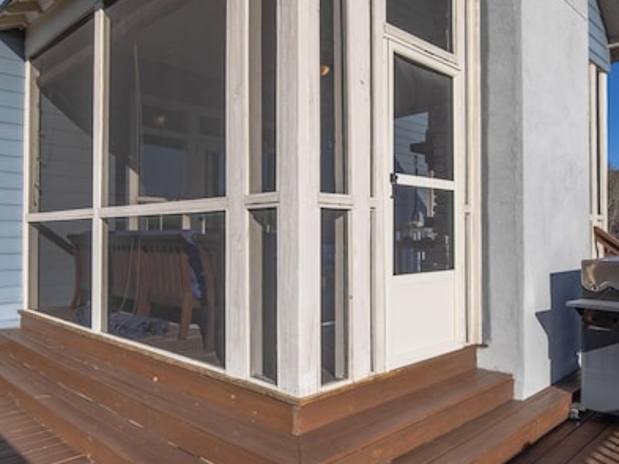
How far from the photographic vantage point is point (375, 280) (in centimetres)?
256

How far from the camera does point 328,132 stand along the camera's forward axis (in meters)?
2.49

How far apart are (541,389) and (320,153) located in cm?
230

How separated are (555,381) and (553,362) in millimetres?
140

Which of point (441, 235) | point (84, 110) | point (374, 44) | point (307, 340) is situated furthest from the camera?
point (84, 110)

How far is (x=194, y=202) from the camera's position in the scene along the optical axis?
2.72 meters

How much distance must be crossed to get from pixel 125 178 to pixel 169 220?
0.49 metres

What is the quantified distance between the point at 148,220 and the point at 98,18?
1608 millimetres

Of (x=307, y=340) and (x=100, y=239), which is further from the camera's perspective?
(x=100, y=239)

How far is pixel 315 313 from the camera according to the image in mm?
2215

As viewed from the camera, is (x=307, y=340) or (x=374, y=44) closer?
(x=307, y=340)

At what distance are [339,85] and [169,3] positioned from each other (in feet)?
5.71

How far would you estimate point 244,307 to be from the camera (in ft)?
7.79

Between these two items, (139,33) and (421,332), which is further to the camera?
(139,33)

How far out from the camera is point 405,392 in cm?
268

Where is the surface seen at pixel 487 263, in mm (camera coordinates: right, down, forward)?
(1161, 207, 3403)

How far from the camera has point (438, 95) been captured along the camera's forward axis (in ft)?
10.7

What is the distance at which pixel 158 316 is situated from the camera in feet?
12.4

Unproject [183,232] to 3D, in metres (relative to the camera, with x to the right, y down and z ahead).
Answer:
(-0.86, 0.00, 3.34)

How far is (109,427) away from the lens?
2700 mm

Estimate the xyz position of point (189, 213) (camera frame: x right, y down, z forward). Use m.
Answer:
(-0.68, -0.11, 2.76)

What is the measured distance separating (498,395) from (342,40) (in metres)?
2.26

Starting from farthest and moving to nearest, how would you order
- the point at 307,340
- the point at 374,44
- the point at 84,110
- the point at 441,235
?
the point at 84,110 → the point at 441,235 → the point at 374,44 → the point at 307,340
